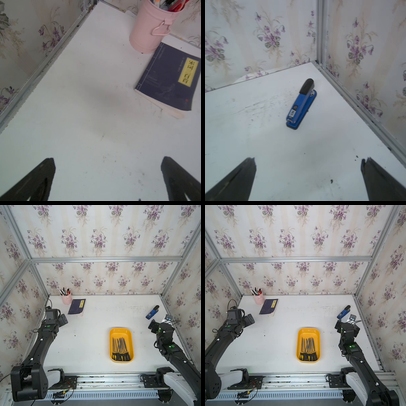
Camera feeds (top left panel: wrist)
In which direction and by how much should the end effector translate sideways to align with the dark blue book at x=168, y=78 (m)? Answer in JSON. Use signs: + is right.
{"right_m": 0.167}

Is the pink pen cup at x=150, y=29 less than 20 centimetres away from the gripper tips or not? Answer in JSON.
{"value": false}

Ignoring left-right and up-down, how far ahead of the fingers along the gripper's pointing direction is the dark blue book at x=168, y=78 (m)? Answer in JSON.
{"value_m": 0.243}

